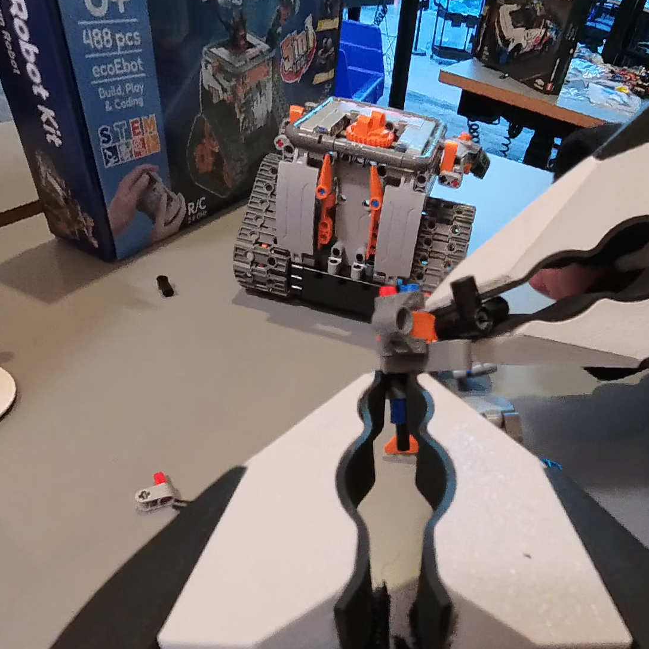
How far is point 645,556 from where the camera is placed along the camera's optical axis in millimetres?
62

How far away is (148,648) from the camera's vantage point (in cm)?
6.0

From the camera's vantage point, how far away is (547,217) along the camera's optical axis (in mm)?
134

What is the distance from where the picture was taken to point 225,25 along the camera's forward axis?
414 millimetres

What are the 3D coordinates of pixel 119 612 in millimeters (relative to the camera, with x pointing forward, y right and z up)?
(66, -28, -41)

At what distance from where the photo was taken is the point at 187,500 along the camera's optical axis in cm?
23.0

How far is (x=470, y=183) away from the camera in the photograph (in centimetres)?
61.2

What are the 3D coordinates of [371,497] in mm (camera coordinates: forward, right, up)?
(233, 25, -90)

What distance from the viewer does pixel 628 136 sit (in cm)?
13.7

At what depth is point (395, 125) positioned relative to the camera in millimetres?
343

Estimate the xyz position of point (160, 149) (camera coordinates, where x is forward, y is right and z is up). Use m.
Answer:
(0.400, -0.109, 0.114)

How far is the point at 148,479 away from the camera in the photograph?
239mm
